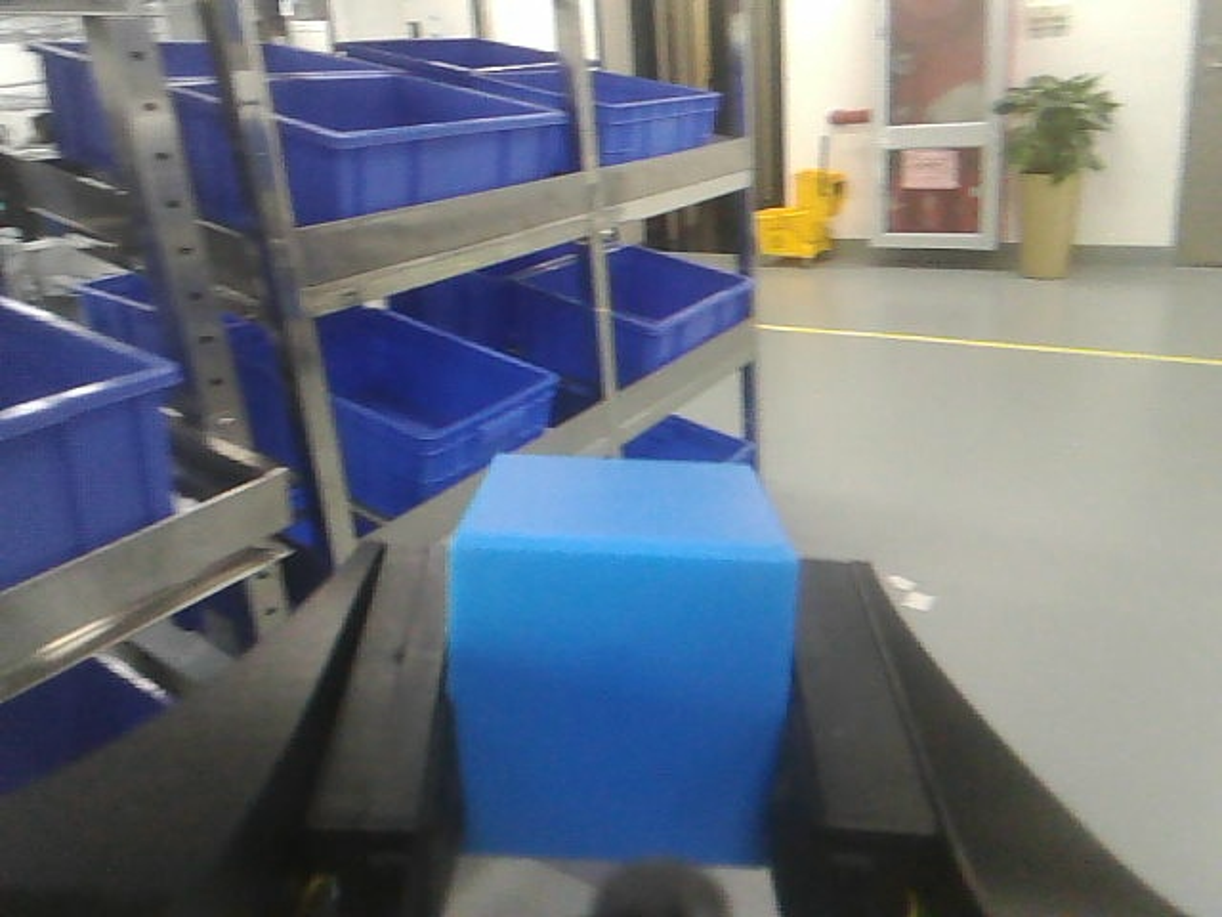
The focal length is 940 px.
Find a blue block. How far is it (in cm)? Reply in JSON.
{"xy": [625, 591], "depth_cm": 8.9}
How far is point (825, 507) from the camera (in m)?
2.492
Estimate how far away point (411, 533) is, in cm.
128.8
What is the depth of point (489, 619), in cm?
9.1
